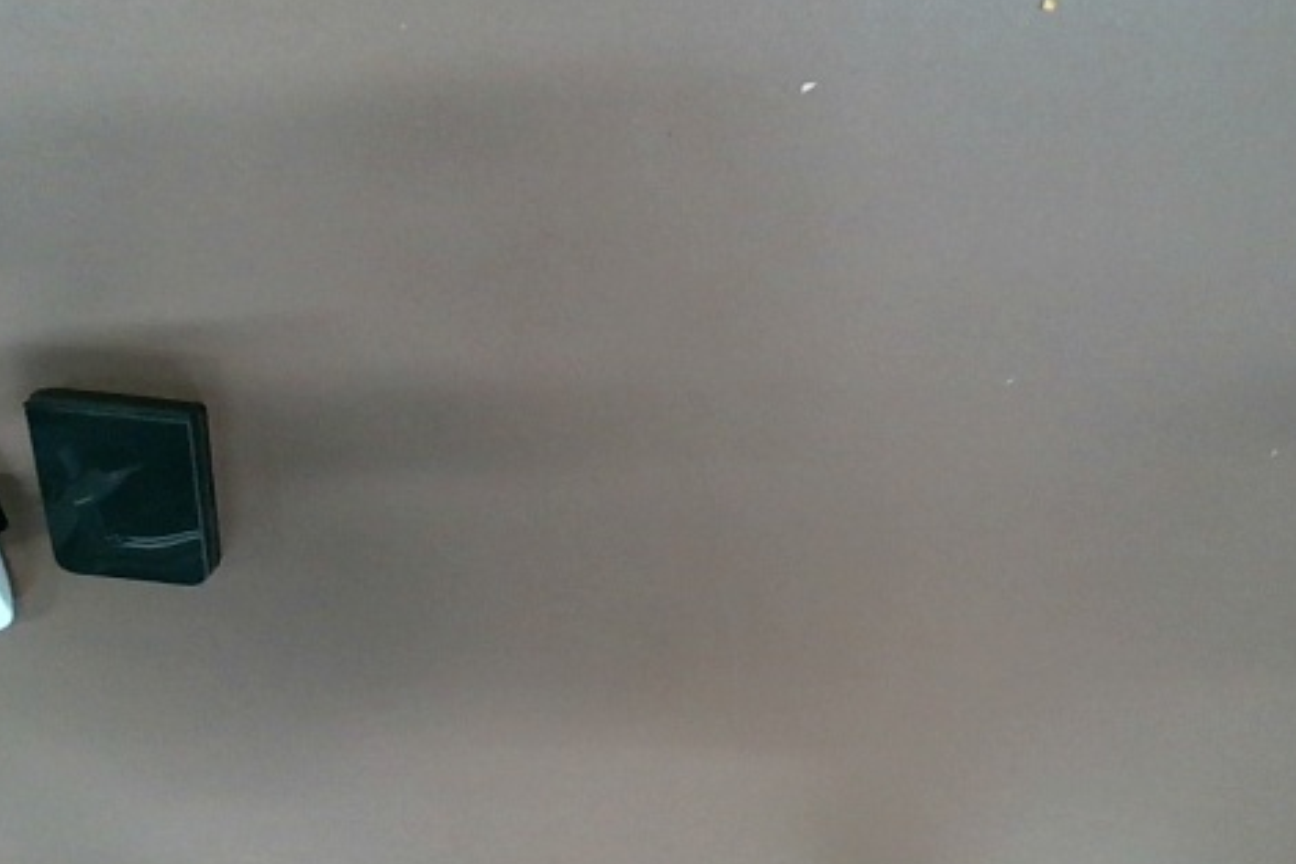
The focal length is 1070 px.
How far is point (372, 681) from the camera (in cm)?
50.9
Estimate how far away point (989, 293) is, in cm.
40.2
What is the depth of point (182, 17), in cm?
38.3
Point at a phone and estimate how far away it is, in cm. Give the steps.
Position in the image: (122, 488)
Endpoints: (39, 487), (213, 487)
Size in pixels = 213 - 39 = 174 px
Actual size ≈ 7.6 cm
Distance = focal length · actual size / size in pixels = 1070 · 7.6 / 174 = 46.7 cm
